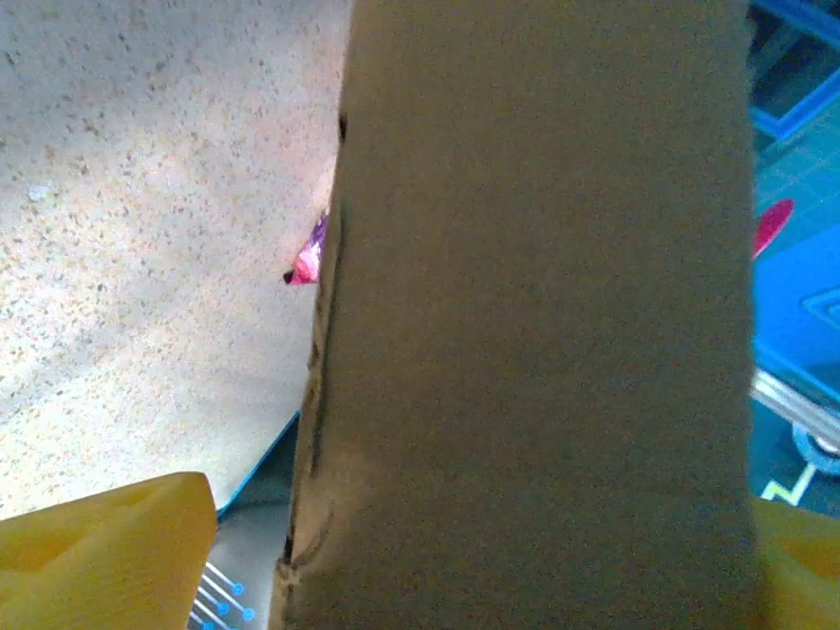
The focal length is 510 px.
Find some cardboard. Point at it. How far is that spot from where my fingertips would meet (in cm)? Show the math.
Where the fingertips would meet: at (426, 502), depth ≈ 9.3 cm
Cardboard: at (523, 436), depth ≈ 6.1 cm
Ahead = object depth - fingertip depth = 6.1 - 9.3 = -3.2 cm
Right of the fingertips ≈ 1.1 cm
Down from the fingertips ≈ -2.0 cm
Total distance = sqrt(ahead^2 + right^2 + down^2) = sqrt((-3.2)^2 + 1.1^2 + (-2.0)^2) = 3.9 cm
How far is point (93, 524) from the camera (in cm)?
7.0
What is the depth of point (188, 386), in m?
0.424
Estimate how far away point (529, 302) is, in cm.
6.3
